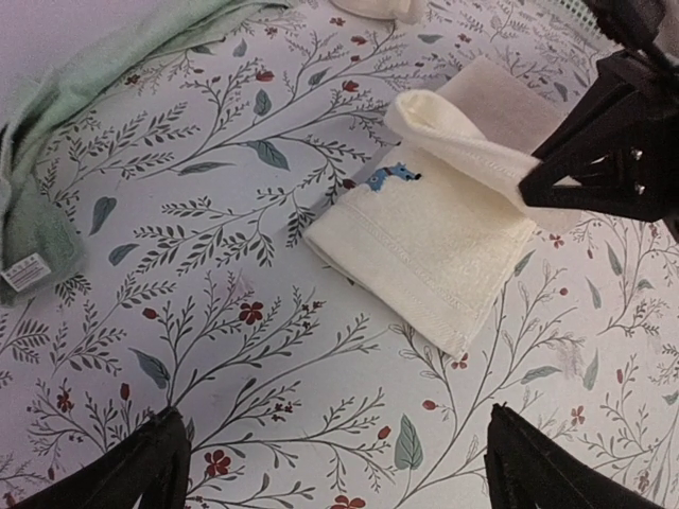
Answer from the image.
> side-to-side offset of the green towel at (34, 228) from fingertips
left: 0.213 metres
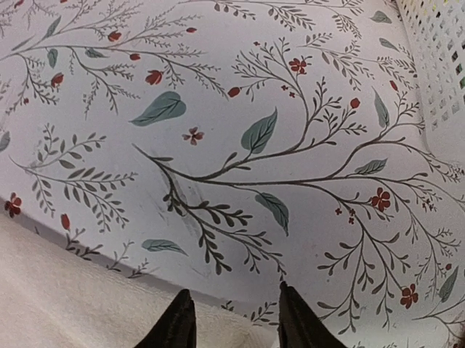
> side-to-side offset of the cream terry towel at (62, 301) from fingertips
left: 0.100 metres
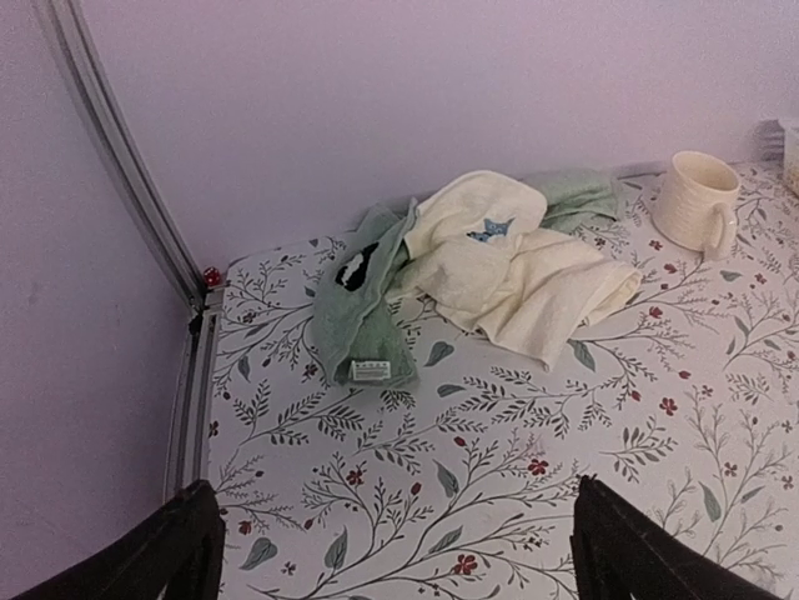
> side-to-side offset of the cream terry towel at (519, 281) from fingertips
right: 0.119 metres
